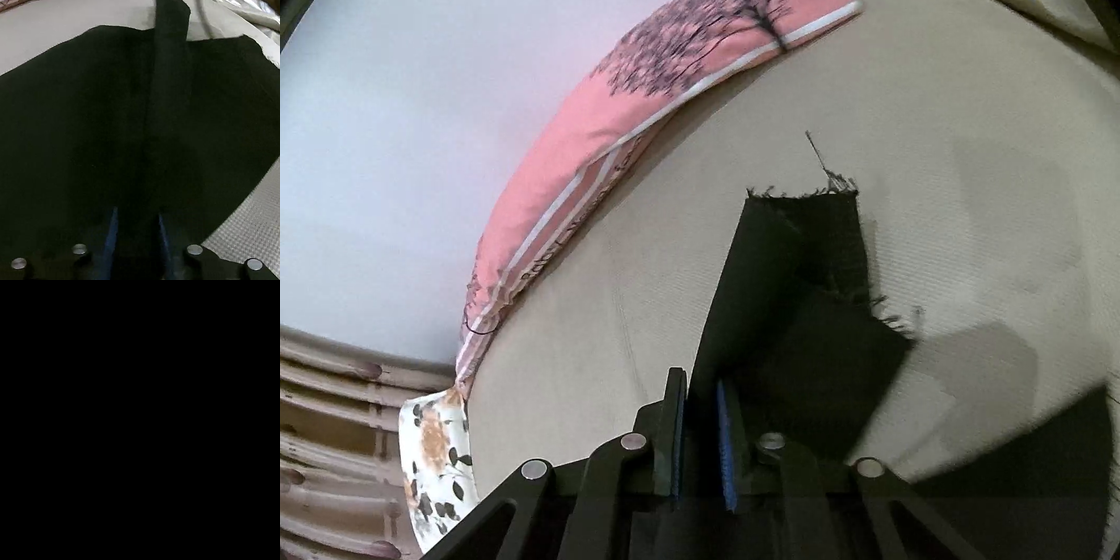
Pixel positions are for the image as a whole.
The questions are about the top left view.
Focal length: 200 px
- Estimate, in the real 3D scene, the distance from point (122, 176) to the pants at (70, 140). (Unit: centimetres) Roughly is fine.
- Estimated: 5 centimetres.
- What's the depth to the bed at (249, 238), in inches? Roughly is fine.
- It's about 5 inches away.
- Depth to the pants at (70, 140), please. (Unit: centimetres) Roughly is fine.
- 14 centimetres or so.
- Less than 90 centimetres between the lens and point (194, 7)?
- yep
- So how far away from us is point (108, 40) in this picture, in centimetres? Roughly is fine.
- Estimated at 21 centimetres.
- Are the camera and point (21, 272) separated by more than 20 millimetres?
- yep
